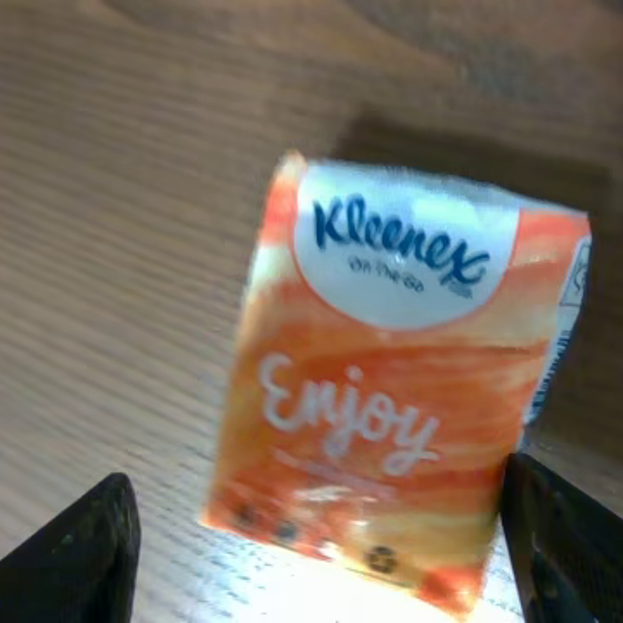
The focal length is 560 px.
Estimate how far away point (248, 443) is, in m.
0.096
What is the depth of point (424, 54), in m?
0.116
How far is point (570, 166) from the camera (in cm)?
10.8
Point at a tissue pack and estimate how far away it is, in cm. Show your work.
Position in the image: (404, 398)
Endpoints: (331, 560), (447, 176)
Span in pixels = √((447 − 331)² + (560 − 176)²) = 401 px
Real span ≈ 6.7 cm
Distance from the camera = focal length × real span ÷ span in pixels = 560 × 6.7 ÷ 401 = 9.4 cm
